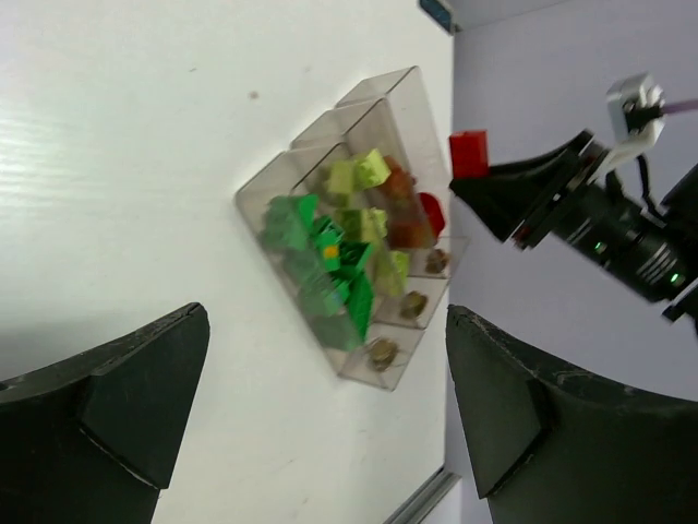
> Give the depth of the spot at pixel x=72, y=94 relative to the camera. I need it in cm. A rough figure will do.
24 cm.
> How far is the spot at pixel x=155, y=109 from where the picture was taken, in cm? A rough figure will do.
28 cm.
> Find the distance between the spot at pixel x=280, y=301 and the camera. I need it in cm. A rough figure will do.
38 cm.
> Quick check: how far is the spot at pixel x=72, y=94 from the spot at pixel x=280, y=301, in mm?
213 mm.
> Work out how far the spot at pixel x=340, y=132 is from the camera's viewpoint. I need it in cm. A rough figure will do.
35 cm.
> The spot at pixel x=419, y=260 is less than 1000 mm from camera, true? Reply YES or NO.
YES.
